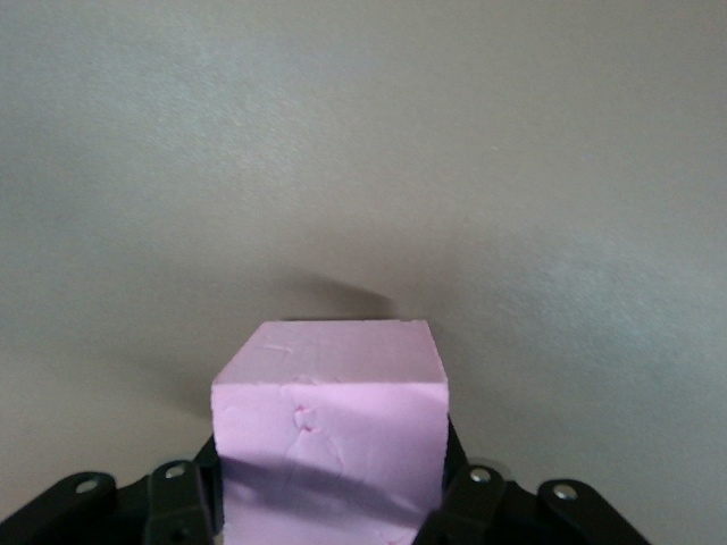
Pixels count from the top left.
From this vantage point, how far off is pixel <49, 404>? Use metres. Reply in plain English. The z-distance from the camera to pixel <49, 404> is 0.197 metres.
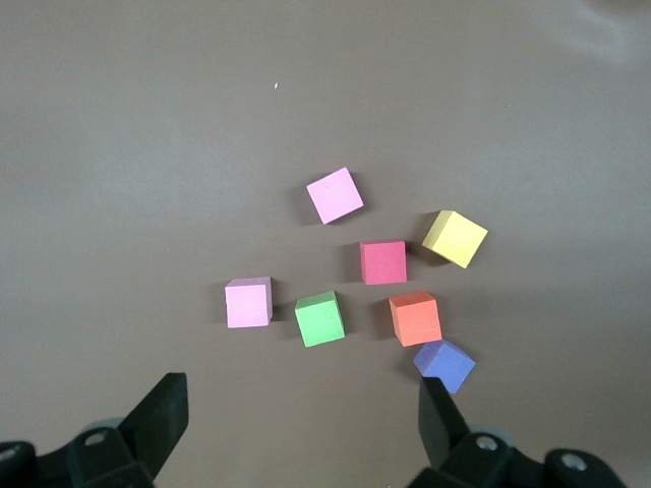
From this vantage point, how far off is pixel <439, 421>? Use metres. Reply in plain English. The z-distance from the camera to pixel <439, 421> is 0.120 metres.
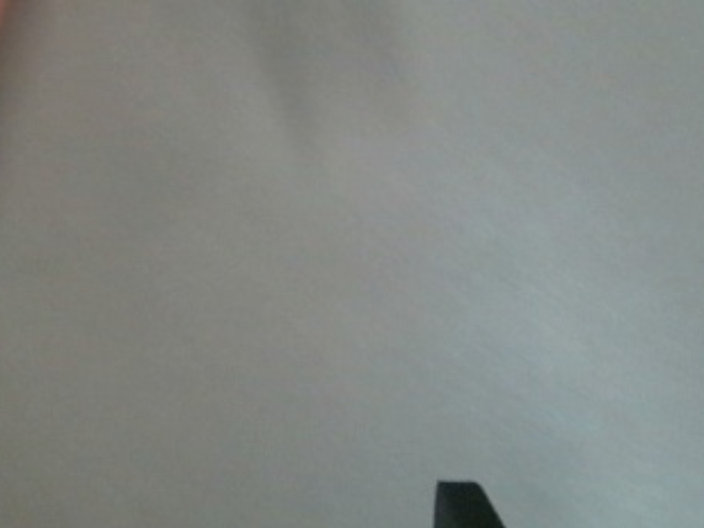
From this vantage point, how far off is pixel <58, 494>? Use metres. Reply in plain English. The z-distance from the camera to pixel <58, 494> is 0.298 metres.
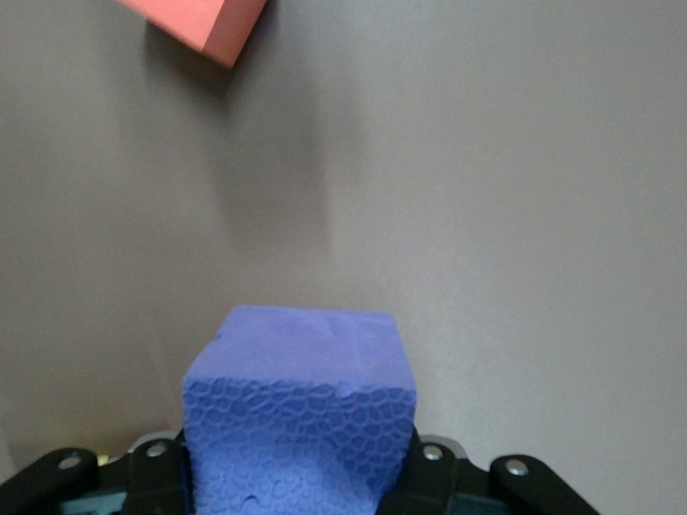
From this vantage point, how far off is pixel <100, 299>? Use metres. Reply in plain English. The z-distance from the camera to pixel <100, 299> is 0.305 metres.
